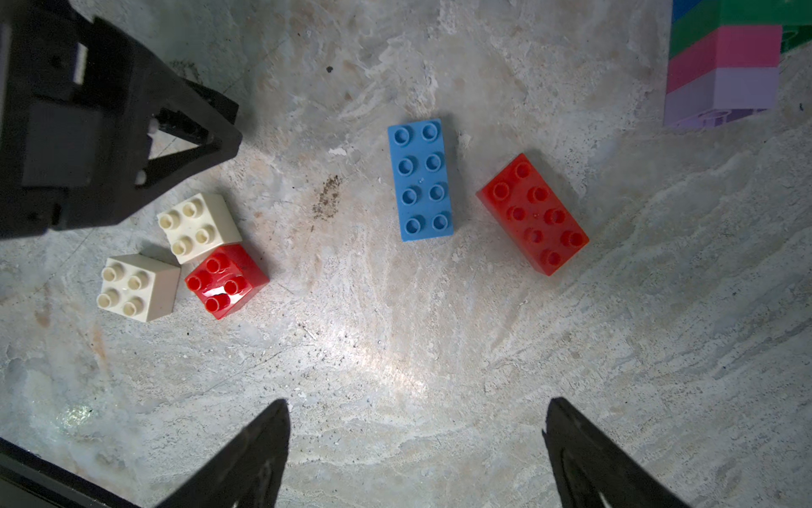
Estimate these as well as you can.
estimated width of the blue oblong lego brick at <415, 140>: 1.2 inches.
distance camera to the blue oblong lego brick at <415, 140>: 6.5 inches.
